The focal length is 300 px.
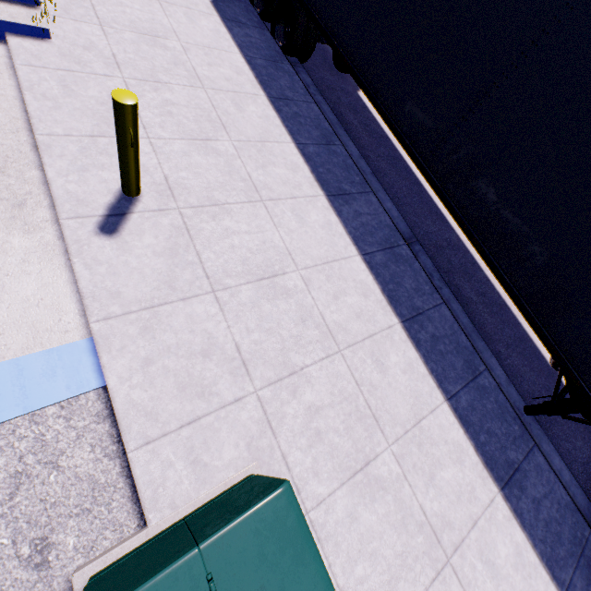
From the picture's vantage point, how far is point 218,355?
320 centimetres

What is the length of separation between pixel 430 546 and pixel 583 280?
3605 millimetres

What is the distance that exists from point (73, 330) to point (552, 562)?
627 centimetres

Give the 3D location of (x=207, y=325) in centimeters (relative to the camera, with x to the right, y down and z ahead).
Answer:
(-99, 34, 330)

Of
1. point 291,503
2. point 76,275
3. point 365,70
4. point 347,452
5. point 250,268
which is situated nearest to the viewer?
point 291,503

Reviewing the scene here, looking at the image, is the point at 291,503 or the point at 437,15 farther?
the point at 437,15

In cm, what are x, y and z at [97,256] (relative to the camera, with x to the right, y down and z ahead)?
(-212, -42, 316)

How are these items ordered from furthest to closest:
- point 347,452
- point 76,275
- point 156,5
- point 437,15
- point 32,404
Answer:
point 156,5, point 437,15, point 347,452, point 76,275, point 32,404

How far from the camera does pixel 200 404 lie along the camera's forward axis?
2.92 meters

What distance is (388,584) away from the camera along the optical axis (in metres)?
2.88

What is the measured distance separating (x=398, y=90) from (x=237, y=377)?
5187mm

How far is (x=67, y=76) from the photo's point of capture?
4062mm

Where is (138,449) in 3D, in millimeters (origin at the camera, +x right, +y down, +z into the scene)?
(-1364, 1339, 2574)

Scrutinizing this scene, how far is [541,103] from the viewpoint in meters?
3.55

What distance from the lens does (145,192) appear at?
3740mm

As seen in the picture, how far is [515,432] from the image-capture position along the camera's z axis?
4488 mm

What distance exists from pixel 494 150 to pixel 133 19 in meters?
6.37

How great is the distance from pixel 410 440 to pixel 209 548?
2.81 metres

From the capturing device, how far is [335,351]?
3834 mm

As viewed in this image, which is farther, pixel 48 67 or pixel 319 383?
pixel 48 67

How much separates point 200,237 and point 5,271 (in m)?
1.91

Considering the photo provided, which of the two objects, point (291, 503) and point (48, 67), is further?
point (48, 67)

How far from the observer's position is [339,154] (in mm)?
5934
